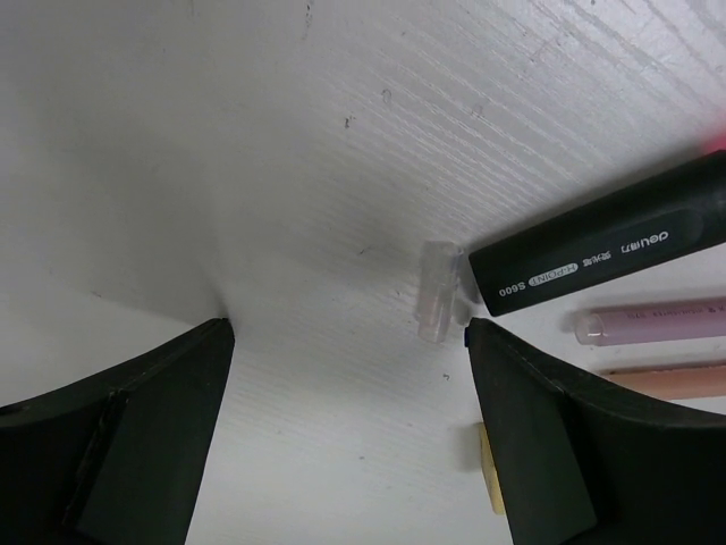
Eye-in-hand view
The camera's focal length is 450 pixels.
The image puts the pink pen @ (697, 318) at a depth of 15 cm.
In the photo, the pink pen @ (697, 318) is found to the right of the gripper.
